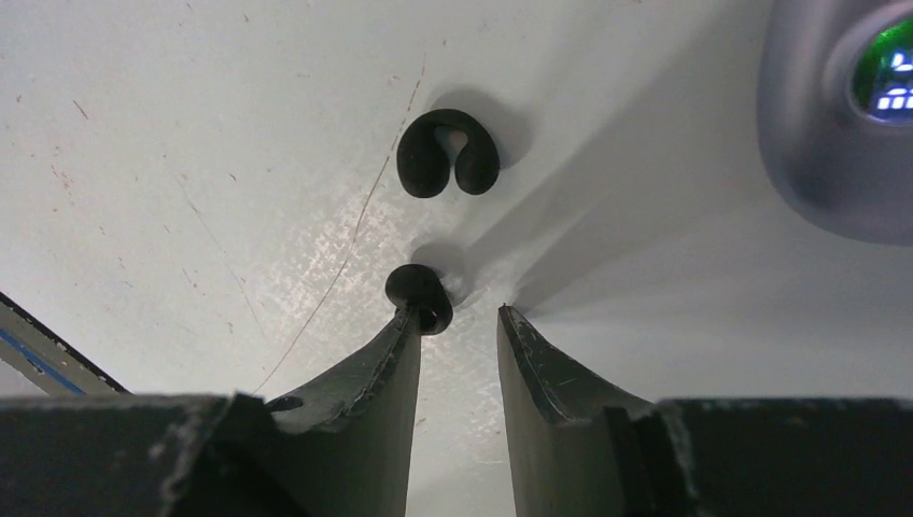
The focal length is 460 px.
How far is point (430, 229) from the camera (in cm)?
14.5
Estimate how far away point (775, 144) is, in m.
0.079
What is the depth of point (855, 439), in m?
0.032
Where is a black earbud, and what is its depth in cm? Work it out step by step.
Pixel: (423, 162)
Opposite edges: (396, 155), (495, 149)
Size in pixels = sqrt((495 - 396)^2 + (155 - 149)^2) = 99 px
Actual size: about 2.6 cm
Depth = focal length * actual size / size in pixels = 460 * 2.6 / 99 = 12.1 cm
